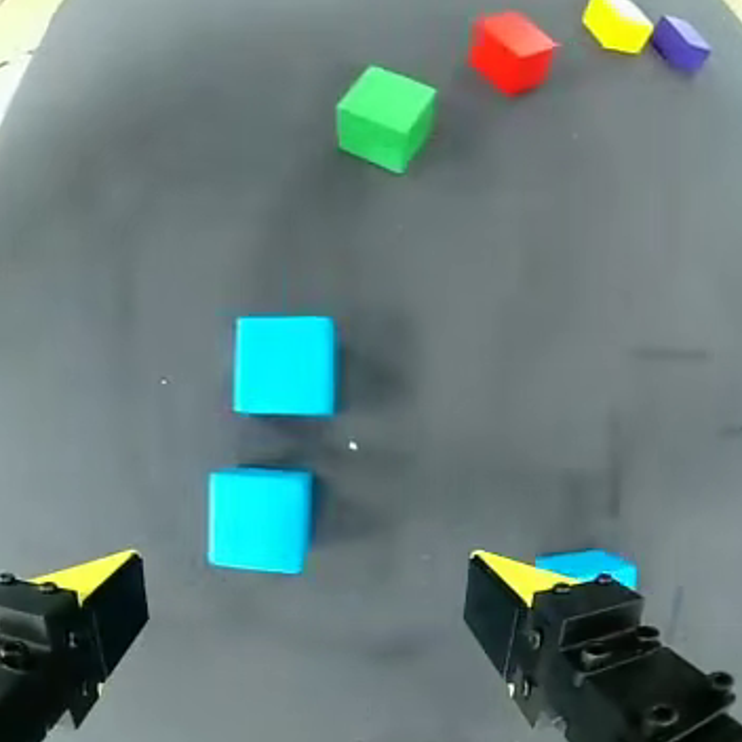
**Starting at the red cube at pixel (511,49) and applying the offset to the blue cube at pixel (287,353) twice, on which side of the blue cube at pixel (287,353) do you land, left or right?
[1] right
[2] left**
[2]

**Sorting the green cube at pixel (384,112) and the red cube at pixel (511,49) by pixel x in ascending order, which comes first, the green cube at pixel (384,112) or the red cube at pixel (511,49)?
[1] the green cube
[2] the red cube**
[1]

